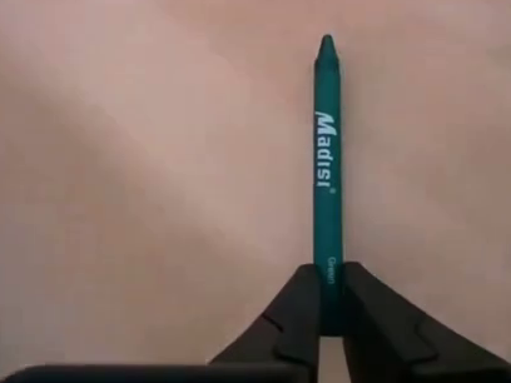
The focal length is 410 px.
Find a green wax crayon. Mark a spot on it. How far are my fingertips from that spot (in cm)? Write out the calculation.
Where the fingertips would meet: pixel (326, 279), depth ≈ 10.9 cm
Green wax crayon: pixel (323, 160), depth ≈ 11.2 cm
Forward = object depth - fingertip depth = 11.2 - 10.9 = 0.3 cm
Right of the fingertips ≈ 0.0 cm
Down from the fingertips ≈ -3.2 cm
Distance = sqrt(forward^2 + right^2 + down^2) = sqrt(0.3^2 + 0.0^2 + (-3.2)^2) = 3.2 cm
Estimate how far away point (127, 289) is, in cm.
12.7
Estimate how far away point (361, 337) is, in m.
0.080
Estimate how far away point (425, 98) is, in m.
0.117
